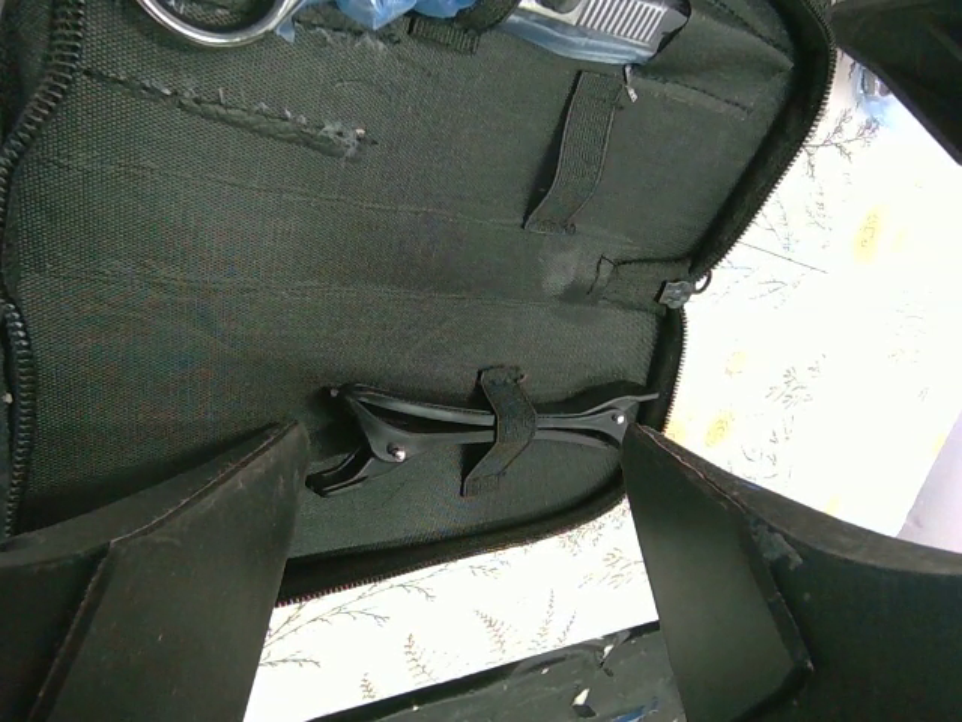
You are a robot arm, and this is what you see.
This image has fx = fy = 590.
If the scissors at 208,38 is dragged toward the black pouch at 415,247, which side of the scissors at 208,38 leads, right or left?
Answer:
Right
Suppose the black pouch at 415,247 and the scissors at 208,38 trade spots. Would the black pouch at 415,247 then be the one farther left in the image?
Answer:
Yes
